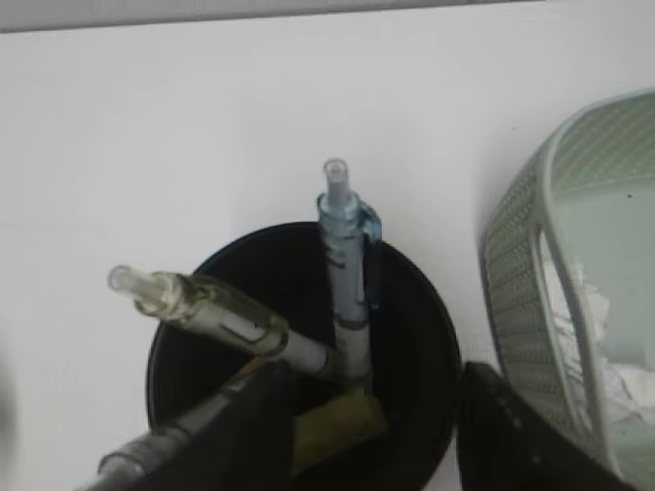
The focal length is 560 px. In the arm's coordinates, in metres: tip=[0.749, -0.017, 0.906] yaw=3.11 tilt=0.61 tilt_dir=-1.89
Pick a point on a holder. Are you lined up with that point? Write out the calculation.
Holder: at (446, 330)
Going straight down, the gripper lands at: (331, 400)
Gap right in the image ≈ 0.026 m
Gap up in the image ≈ 0.021 m
Image right, in the arm's axes = (cos(yaw), sin(yaw)) = (cos(3.11), sin(3.11)) = (-1.000, 0.032)
Image up, in the arm's axes = (-sin(yaw), cos(yaw)) = (-0.032, -1.000)
Move = gap right × image right + gap up × image up = 0.026 × (-1.000, 0.032) + 0.021 × (-0.032, -1.000) = (-0.027, -0.020) m
Target = tip + move = (0.749, -0.017) + (-0.027, -0.020) = (0.722, -0.037) m
Distance to move = √((-0.027)² + (-0.020)²) = 0.034 m
Lined up (within 0.02 m)? 0.034 ≥ 0.02, so no
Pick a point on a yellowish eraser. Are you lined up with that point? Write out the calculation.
Yellowish eraser: at (336, 422)
Going straight down, the gripper lands at: (331, 400)
Gap right in the image ≈ 0.001 m
Gap up in the image ≈ -0.007 m
Image right, in the arm's axes = (cos(yaw), sin(yaw)) = (cos(3.11), sin(3.11)) = (-1.000, 0.032)
Image up, in the arm's axes = (-sin(yaw), cos(yaw)) = (-0.032, -1.000)
Move = gap right × image right + gap up × image up = 0.001 × (-1.000, 0.032) + (-0.007) × (-0.032, -1.000) = (-0.001, 0.007) m
Target = tip + move = (0.749, -0.017) + (-0.001, 0.007) = (0.748, -0.010) m
Distance to move = √((-0.001)² + 0.007²) = 0.007 m
Lined up (within 0.02 m)? 0.007 < 0.02, so yes
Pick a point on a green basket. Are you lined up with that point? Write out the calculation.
Green basket: at (523, 285)
Going straight down, the gripper lands at: (331, 400)
Gap right in the image ≈ 0.070 m
Gap up in the image ≈ 0.041 m
Image right, in the arm's axes = (cos(yaw), sin(yaw)) = (cos(3.11), sin(3.11)) = (-1.000, 0.032)
Image up, in the arm's axes = (-sin(yaw), cos(yaw)) = (-0.032, -1.000)
Move = gap right × image right + gap up × image up = 0.070 × (-1.000, 0.032) + 0.041 × (-0.032, -1.000) = (-0.071, -0.039) m
Target = tip + move = (0.749, -0.017) + (-0.071, -0.039) = (0.678, -0.056) m
Distance to move = √((-0.071)² + (-0.039)²) = 0.081 m
Lined up (within 0.02 m)? 0.081 ≥ 0.02, so no
